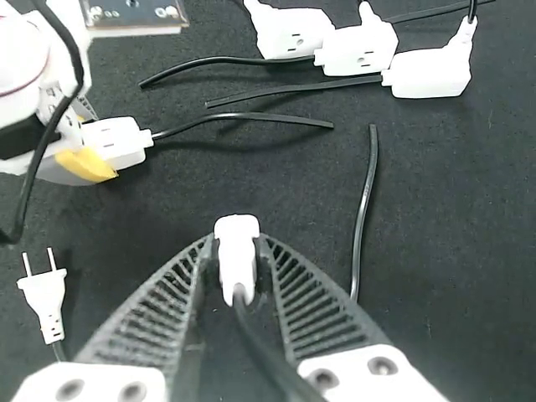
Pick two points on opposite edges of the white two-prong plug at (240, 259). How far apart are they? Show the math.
Real size ≈ 1.2 cm
Edge pixels: (219, 261), (255, 258)
Size in the image = √((255 - 219)² + (261 - 258)²) = 36 px
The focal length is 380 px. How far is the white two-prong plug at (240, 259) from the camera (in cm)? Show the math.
Depth = focal length · real size / size in the image = 380 · 1.2 / 36 = 12.7 cm
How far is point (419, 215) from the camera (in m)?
0.242
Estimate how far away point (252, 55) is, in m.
0.289
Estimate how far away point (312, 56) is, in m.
0.281
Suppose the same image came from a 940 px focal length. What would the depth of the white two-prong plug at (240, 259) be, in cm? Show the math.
Depth = focal length · real size / size in the image = 940 · 1.2 / 36 = 31.3 cm
